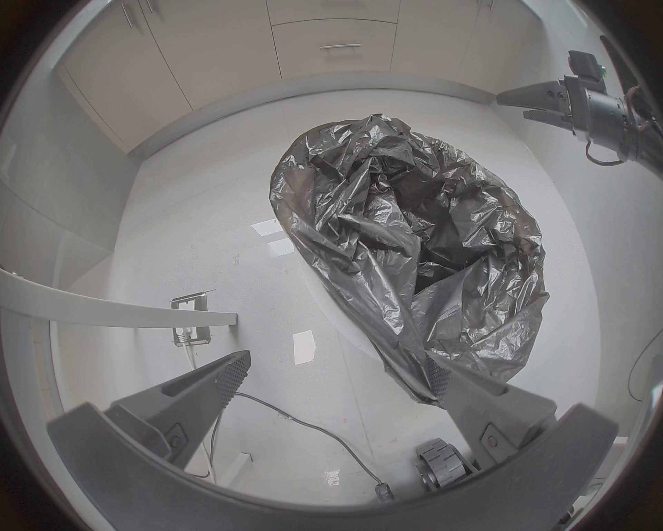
**Question:** point (254, 185) or point (237, 409) nearer to camera
**Answer:** point (237, 409)

**Question:** Of the two, point (208, 160) and point (388, 420), which one is farther back?
**Answer:** point (208, 160)

**Question:** Which one is more in the foreground, point (237, 305) or point (242, 168)?
**Answer:** point (237, 305)

**Question:** Can you tell how far point (367, 417) is from the camera?
**Answer:** 28.1 centimeters

